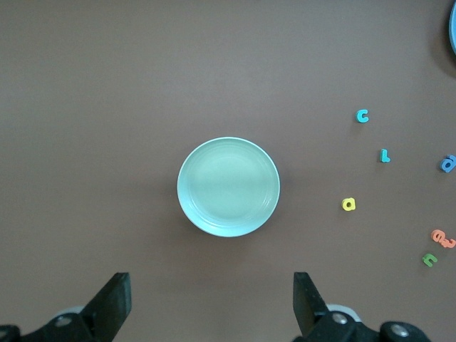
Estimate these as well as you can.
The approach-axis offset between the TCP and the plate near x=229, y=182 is 388 millimeters.
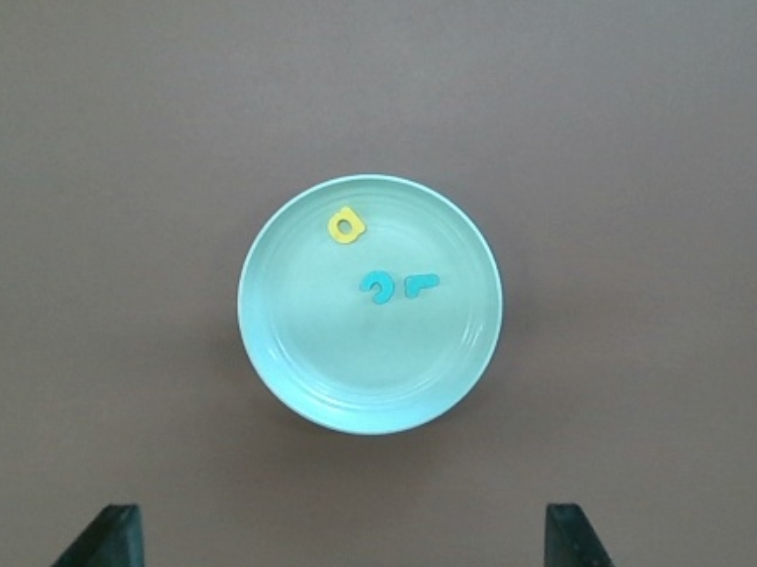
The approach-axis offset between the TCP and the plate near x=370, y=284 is 364 millimeters.
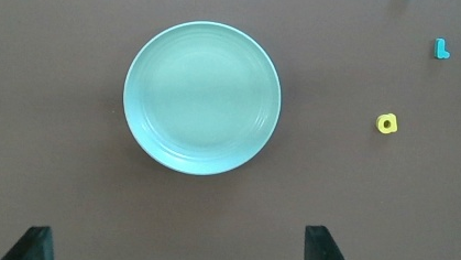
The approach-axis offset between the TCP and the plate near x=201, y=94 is 392 millimeters.
